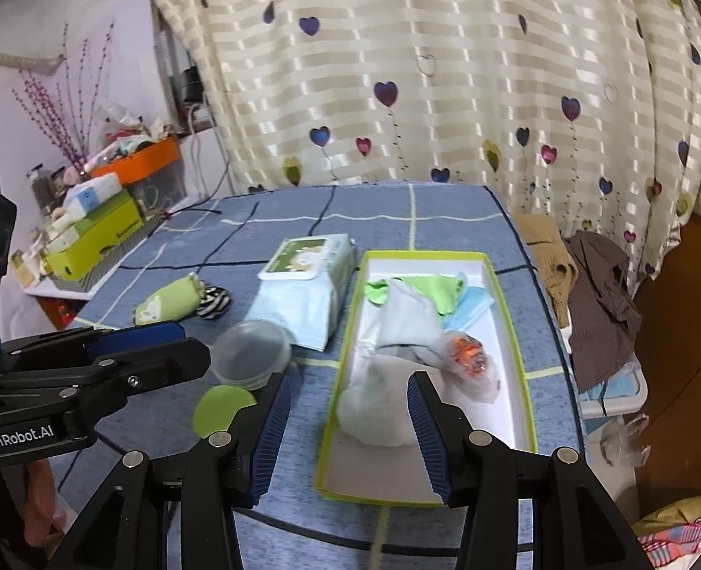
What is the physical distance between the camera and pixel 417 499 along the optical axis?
6.92 inches

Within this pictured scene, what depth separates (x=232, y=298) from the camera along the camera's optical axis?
388 mm

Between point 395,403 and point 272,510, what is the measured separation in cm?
12.7

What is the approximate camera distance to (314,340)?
0.271 m

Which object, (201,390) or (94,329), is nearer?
(94,329)

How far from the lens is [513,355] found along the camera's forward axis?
0.238 m

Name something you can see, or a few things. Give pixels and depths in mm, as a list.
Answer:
- cluttered shelf [90, 242]: 536 mm
- long shallow box [496, 335]: 287 mm

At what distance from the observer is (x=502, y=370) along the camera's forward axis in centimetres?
25.3

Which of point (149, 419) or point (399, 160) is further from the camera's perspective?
point (399, 160)

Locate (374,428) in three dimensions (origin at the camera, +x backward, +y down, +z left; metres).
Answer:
(-0.198, 0.100, -0.017)

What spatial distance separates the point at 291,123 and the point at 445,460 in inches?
28.09

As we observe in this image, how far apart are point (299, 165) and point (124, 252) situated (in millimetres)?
481

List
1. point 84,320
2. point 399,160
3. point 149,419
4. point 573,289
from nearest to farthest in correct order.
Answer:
point 149,419 < point 84,320 < point 573,289 < point 399,160

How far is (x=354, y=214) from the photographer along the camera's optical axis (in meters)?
0.540

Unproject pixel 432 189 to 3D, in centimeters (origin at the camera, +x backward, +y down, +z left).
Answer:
(-60.0, -20.0, -17.1)

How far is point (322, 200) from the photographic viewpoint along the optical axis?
2.006 feet

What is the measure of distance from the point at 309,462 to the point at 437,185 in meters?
0.573

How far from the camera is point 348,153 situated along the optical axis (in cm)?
66.4
